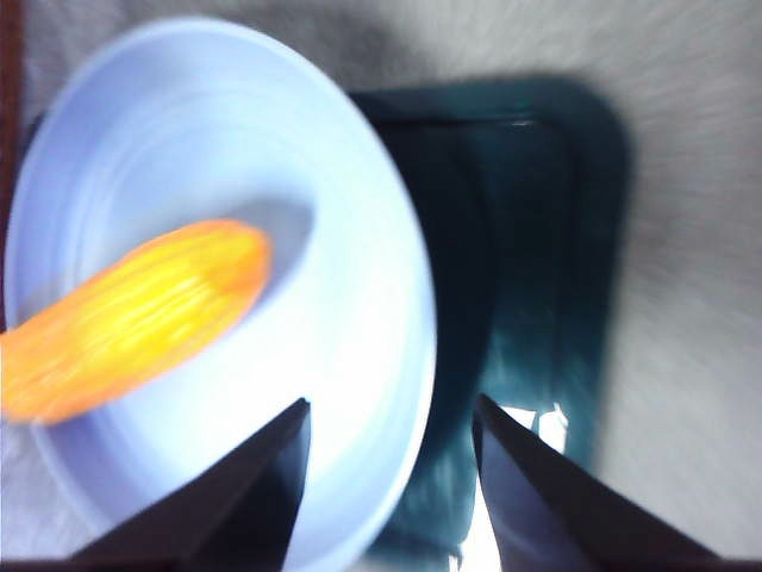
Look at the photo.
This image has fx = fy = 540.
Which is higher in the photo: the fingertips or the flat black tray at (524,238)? the flat black tray at (524,238)
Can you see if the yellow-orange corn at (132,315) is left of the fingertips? yes
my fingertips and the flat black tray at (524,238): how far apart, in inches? 2.8 in
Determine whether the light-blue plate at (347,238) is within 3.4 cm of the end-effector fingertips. no
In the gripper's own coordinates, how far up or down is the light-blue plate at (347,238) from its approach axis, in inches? 0.8 in up
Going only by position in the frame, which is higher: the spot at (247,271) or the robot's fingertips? the spot at (247,271)
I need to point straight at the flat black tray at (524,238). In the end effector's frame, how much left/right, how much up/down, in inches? 1.6 in right, 1.0 in up
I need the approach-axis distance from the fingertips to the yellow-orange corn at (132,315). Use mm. 58 mm
